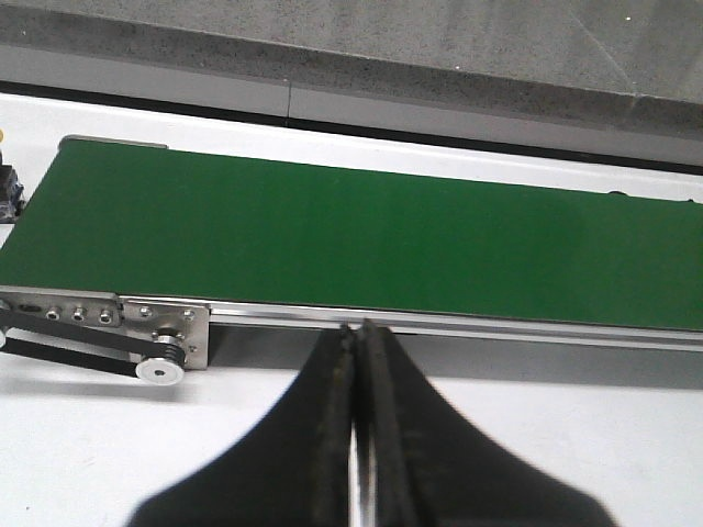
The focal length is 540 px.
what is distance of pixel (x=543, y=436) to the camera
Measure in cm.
37.7 cm
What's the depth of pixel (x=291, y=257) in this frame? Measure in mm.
365 mm
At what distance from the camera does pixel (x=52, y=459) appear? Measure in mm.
313 mm
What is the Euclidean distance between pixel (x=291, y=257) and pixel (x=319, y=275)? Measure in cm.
2.3 cm
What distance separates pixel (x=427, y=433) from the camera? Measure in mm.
76 mm
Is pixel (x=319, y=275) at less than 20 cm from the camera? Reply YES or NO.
NO
